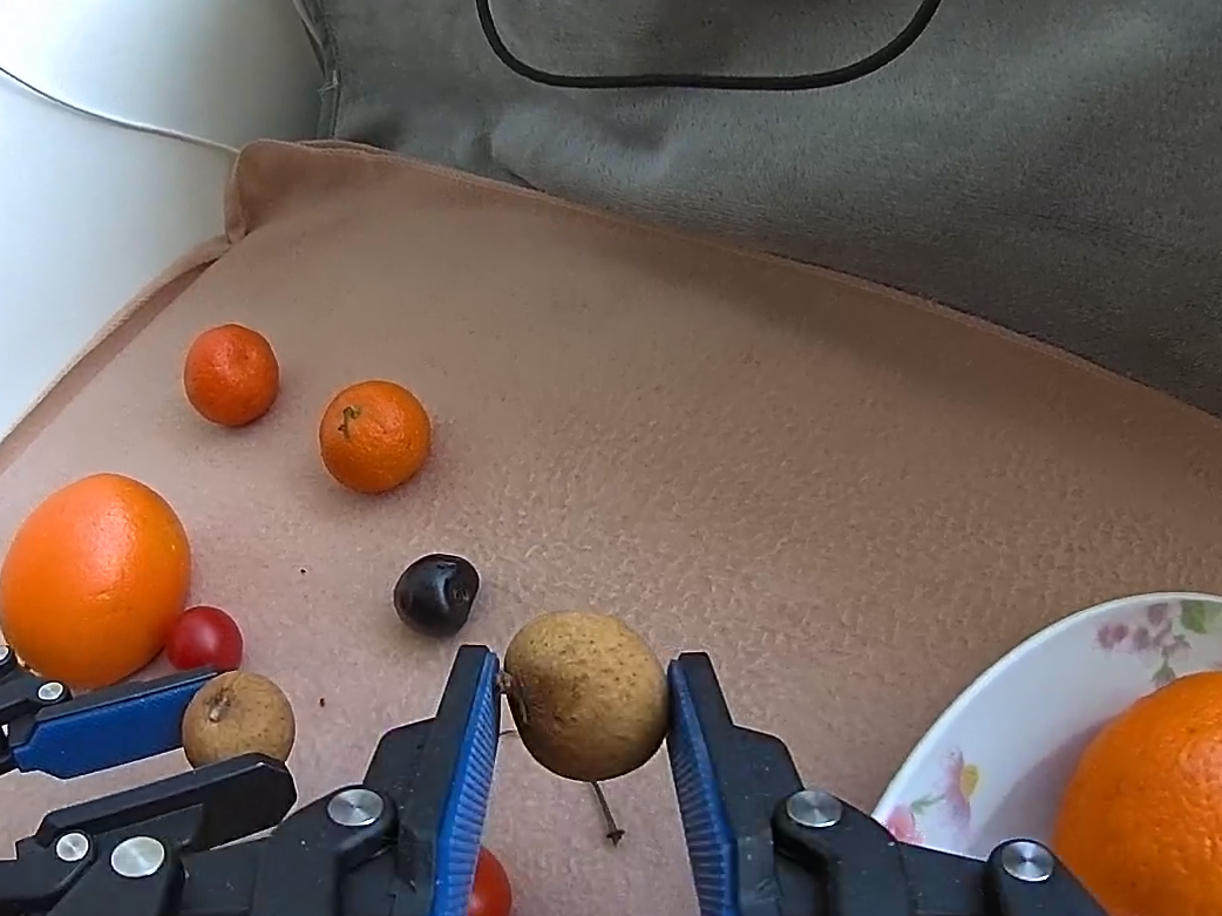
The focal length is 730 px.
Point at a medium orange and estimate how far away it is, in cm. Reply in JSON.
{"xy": [377, 433], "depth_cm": 22.0}
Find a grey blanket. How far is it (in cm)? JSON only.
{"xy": [1073, 174], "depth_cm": 13.9}
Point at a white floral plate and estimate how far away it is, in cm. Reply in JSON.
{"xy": [989, 761], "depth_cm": 12.8}
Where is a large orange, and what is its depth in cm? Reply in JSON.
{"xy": [96, 570], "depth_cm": 18.5}
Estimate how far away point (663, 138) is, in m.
0.239
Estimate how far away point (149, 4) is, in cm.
26.2
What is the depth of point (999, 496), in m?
0.184
